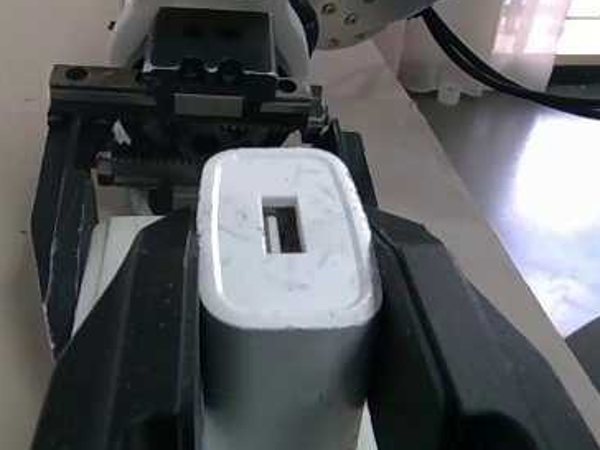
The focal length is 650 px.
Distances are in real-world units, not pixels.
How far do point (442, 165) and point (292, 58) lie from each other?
0.305 feet

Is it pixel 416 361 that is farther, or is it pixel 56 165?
pixel 56 165

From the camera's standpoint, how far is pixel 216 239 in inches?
3.28

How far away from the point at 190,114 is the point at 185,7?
0.098ft

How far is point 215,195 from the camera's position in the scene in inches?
3.61

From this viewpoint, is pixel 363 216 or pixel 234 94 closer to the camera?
pixel 363 216

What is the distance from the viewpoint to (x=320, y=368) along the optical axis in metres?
0.08

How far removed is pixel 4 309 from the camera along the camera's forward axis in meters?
0.18

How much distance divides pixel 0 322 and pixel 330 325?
0.13 metres

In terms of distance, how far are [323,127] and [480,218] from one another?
0.245 ft

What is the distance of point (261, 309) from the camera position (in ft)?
0.25

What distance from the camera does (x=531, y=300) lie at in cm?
20.3

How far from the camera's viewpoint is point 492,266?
214mm

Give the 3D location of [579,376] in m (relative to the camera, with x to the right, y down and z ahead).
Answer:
(0.070, 0.038, 0.179)

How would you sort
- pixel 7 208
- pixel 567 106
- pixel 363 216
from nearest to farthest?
pixel 363 216, pixel 7 208, pixel 567 106

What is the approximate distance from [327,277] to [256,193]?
0.063 ft

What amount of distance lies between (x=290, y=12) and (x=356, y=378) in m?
0.13

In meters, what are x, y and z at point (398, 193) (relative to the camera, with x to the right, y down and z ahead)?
(0.035, -0.012, 0.245)

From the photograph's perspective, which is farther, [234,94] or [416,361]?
[234,94]

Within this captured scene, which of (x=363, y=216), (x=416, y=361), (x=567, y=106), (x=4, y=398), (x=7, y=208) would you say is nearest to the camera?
(x=416, y=361)

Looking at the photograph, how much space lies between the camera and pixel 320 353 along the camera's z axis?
0.252 ft

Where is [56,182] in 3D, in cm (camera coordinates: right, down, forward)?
(-6.3, -1.1, 16.4)

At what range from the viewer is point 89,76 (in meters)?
0.17
